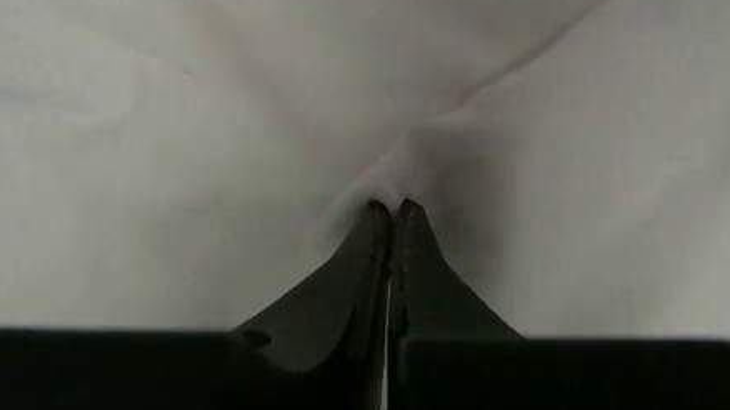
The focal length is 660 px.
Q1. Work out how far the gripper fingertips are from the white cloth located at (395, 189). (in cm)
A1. 0.7 cm

